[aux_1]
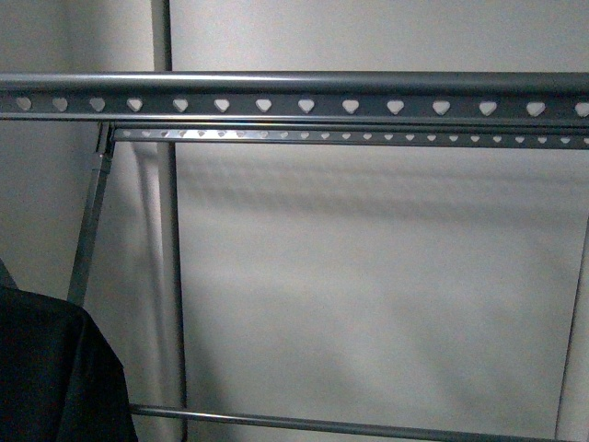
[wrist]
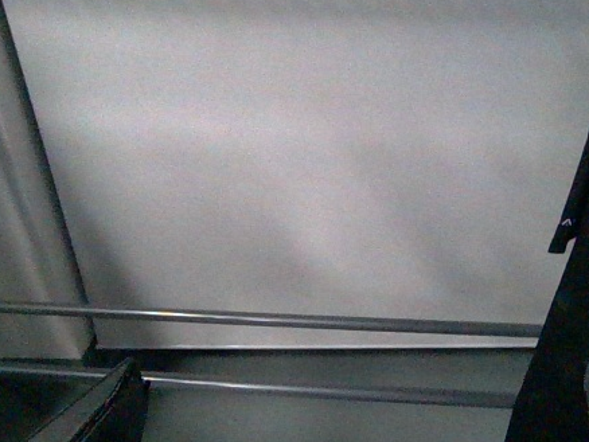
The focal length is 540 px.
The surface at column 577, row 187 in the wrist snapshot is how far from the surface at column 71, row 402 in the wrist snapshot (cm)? 65.2 cm.
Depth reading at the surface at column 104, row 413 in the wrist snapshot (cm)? 8.4 cm.
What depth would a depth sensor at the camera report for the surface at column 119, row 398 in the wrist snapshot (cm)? 8.9 cm.
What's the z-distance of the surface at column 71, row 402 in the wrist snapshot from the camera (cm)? 7.5 cm.
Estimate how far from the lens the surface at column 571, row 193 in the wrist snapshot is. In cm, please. 62.5 cm.
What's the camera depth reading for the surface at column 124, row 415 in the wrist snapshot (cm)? 9.0 cm.
